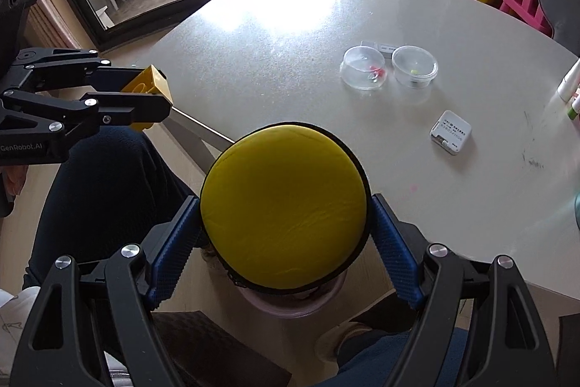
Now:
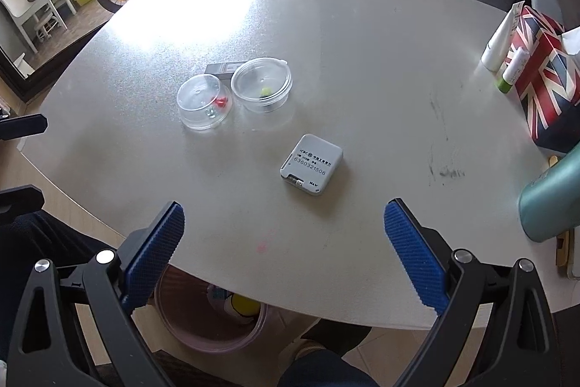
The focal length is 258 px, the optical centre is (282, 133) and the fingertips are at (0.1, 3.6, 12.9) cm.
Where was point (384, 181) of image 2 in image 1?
[495, 156]
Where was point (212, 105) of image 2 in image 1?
[375, 72]
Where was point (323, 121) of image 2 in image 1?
[455, 104]
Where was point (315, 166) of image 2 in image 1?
[454, 133]
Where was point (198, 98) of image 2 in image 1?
[365, 63]
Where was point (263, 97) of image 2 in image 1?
[417, 75]
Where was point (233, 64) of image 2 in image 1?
[385, 46]
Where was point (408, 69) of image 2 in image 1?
[508, 83]
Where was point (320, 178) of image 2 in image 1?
[459, 142]
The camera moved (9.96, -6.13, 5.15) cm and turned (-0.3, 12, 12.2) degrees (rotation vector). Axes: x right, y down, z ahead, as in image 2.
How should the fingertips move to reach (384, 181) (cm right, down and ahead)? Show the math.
Match in image 1: (495, 156)
Lens distortion: too large to triangulate
Estimated depth ≈ 20.2 cm
Right of the camera ≈ 8.6 cm
Down from the camera ≈ 4.0 cm
Offset = (right, down, depth) − fingertips = (8.6, 4.0, 20.2) − (0.1, 3.6, 12.9) = (8.5, 0.4, 7.3) cm
If I closed now, would that point be between the fingertips? no
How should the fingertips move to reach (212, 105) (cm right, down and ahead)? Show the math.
Match in image 1: (375, 72)
Lens distortion: too large to triangulate
Estimated depth ≈ 25.1 cm
Right of the camera ≈ -7.0 cm
Down from the camera ≈ -2.8 cm
Offset = (right, down, depth) − fingertips = (-7.0, -2.8, 25.1) − (0.1, 3.6, 12.9) = (-7.1, -6.4, 12.2) cm
If I closed now, would that point be between the fingertips? no
